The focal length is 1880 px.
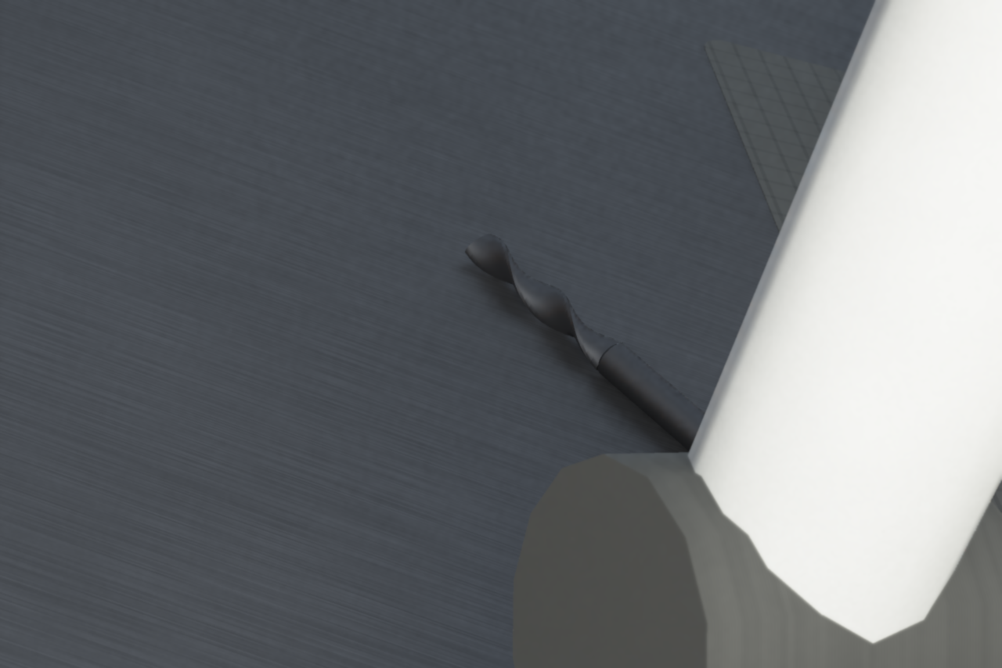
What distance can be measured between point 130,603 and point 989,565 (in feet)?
0.70

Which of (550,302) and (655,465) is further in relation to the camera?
(550,302)

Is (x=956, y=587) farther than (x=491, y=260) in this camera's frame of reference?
No

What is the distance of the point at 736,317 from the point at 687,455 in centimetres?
33.6

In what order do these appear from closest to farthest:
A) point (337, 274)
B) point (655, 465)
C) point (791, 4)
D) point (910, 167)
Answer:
point (910, 167)
point (655, 465)
point (337, 274)
point (791, 4)

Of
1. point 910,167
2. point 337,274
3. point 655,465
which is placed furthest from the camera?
point 337,274

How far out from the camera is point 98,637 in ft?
1.32

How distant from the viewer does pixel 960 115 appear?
219mm

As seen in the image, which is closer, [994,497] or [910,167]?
[910,167]

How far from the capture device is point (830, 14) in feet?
2.81

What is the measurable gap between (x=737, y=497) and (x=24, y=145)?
35.6 cm

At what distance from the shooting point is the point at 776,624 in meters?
0.25

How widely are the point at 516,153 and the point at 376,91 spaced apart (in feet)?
0.18

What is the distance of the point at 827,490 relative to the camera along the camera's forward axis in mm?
243

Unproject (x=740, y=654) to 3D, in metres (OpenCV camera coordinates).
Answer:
(0.031, 0.042, 0.245)

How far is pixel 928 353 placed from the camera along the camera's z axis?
23.1cm

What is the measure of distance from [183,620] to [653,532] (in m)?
0.19

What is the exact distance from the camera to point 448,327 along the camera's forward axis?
1.789ft

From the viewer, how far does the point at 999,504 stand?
22.02 inches

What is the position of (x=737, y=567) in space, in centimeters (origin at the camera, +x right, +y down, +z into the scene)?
(3.1, 3.1, 24.8)

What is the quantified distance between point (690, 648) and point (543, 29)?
0.52m

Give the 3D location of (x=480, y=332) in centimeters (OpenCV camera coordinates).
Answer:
(-0.6, 0.0, 54.8)

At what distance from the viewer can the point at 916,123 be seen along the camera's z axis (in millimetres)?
223
